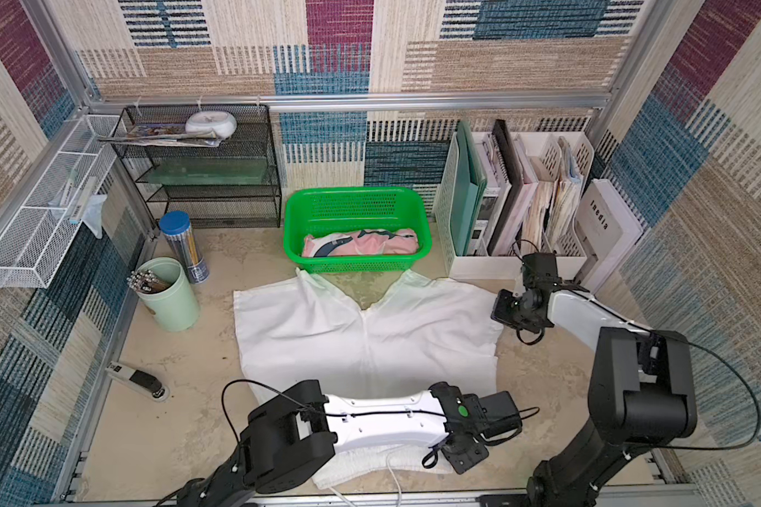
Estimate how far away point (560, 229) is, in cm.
105.9
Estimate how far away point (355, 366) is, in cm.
93.1
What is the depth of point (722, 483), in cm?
73.3
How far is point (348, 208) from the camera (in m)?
1.210
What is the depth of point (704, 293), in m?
0.753
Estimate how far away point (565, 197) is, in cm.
97.0
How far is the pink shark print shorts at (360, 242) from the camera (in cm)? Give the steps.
Real size ≈ 29.5 cm
Opposite edges: (303, 244), (417, 239)
Size in the image = √((417 − 303)² + (244 − 239)²) = 114 px
Focal length ≈ 420 px
Distance from the camera = focal length × real size / size in the image = 420 × 29.5 / 114 = 108.7 cm
